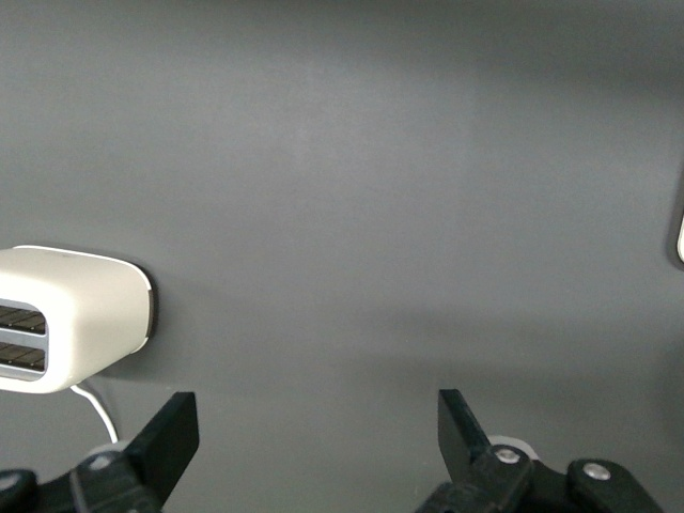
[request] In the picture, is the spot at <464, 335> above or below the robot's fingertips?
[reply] Above
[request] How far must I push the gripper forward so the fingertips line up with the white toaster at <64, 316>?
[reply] 26.3 centimetres
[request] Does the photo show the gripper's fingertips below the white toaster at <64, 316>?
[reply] Yes
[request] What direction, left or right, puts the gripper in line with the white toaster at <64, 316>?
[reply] Left
